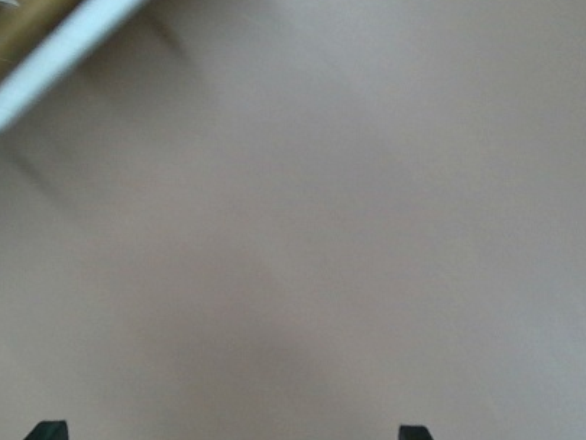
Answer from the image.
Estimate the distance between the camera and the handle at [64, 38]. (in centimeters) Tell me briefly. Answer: Roughly 34.4cm.
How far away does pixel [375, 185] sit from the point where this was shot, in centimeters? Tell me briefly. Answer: The camera is 49.4cm from pixel [375, 185].
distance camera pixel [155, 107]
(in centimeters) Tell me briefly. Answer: Roughly 48.4cm.
